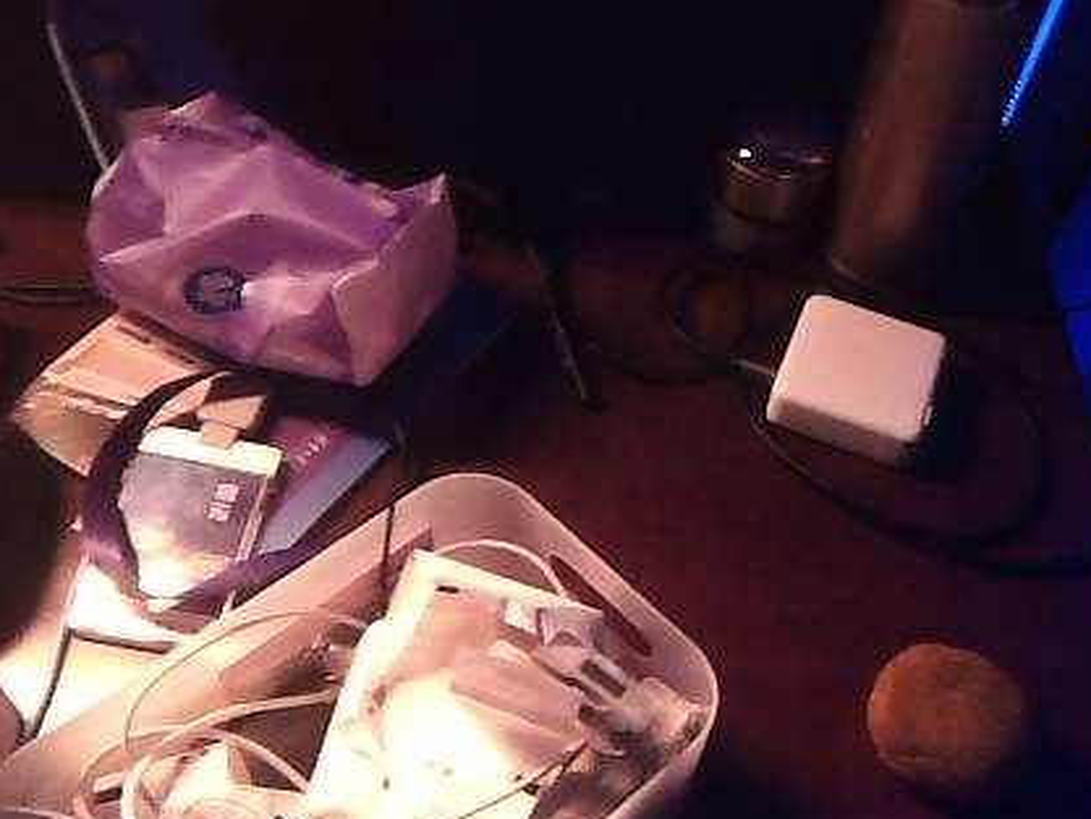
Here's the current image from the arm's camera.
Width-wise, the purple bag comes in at 9.9 centimeters.
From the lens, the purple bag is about 52.5 centimeters away.
